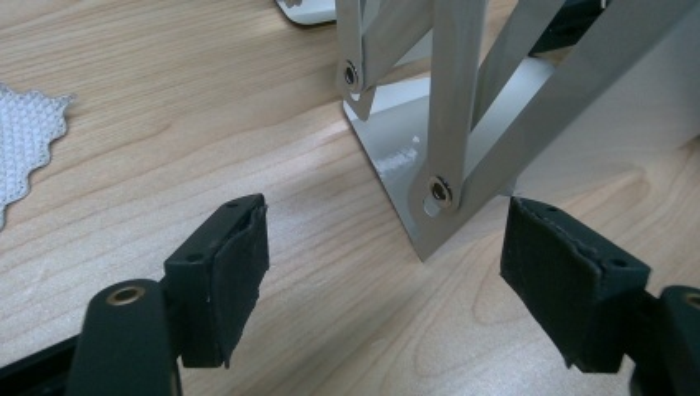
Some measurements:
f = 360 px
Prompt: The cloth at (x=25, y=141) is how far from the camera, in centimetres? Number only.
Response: 13.1

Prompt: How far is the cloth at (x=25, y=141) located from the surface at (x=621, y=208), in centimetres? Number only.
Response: 25.4

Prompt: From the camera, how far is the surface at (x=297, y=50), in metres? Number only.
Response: 0.180

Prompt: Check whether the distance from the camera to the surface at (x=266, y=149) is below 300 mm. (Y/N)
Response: Y

